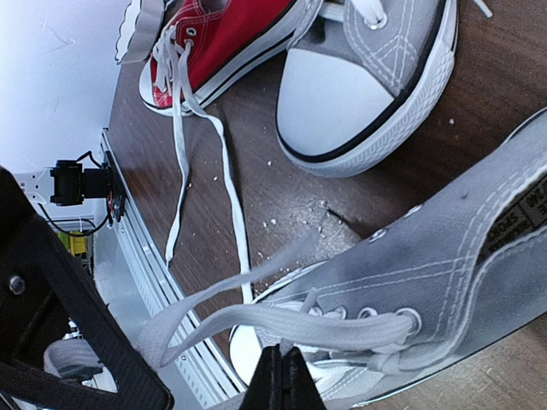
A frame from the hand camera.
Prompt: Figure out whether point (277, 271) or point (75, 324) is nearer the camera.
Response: point (75, 324)

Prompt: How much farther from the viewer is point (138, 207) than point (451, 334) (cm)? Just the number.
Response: 36.1

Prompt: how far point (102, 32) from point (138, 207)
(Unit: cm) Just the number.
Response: 45.4

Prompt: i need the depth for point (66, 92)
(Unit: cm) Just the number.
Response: 53.6

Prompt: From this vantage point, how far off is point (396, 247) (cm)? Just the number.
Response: 8.6

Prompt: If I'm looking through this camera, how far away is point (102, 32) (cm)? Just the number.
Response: 50.9

